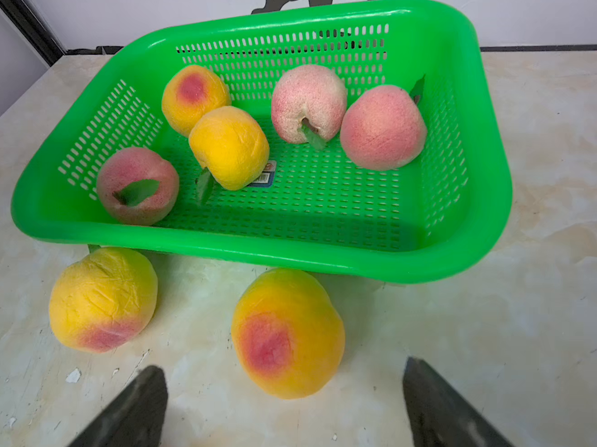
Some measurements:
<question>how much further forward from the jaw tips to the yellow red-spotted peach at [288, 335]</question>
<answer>Approx. 6.9 centimeters.</answer>
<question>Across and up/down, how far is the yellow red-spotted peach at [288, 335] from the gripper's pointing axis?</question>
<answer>0.1 centimeters right, then 5.7 centimeters down.</answer>
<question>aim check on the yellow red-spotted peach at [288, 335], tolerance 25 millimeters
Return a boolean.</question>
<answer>False</answer>
